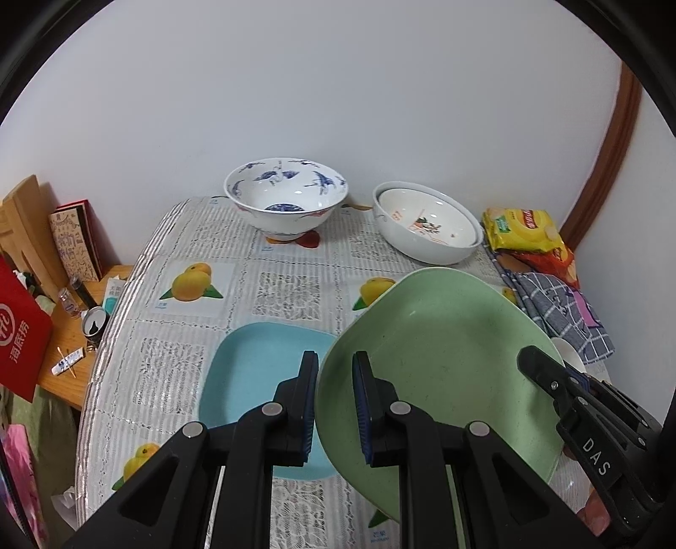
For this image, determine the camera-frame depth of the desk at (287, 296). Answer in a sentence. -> It's about 0.318 meters away.
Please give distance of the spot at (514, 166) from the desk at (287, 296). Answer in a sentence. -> I'd say 0.549 meters.
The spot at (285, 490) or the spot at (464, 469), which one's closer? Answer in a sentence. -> The closer one is the spot at (464, 469).
